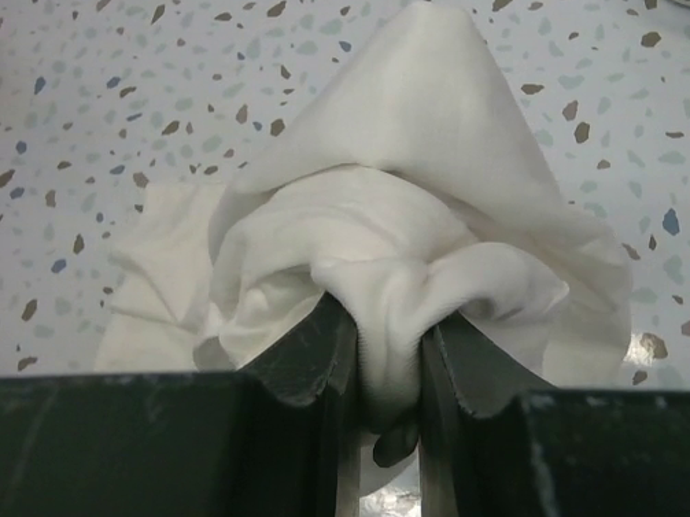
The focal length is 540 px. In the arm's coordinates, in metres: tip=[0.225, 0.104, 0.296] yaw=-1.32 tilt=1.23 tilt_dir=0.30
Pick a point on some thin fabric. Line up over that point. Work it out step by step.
Thin fabric: at (406, 198)
Where the gripper would land: (390, 277)
Offset right in the picture ~ 0.008 m
Offset up in the picture ~ 0.015 m
Picture right, in the arm's axes = (cos(yaw), sin(yaw)) = (cos(-1.32), sin(-1.32)) = (0.248, -0.969)
Picture up, in the arm's axes = (-sin(yaw), cos(yaw)) = (0.969, 0.248)
Move = offset right * picture right + offset up * picture up = 0.008 * (0.248, -0.969) + 0.015 * (0.969, 0.248) = (0.017, -0.004) m
Goal = tip + move = (0.225, 0.104) + (0.017, -0.004) = (0.242, 0.100) m
Distance to move = sqrt(0.017**2 + (-0.004)**2) = 0.017 m
Already lined up (within 0.02 m)? 0.017 < 0.02, so yes
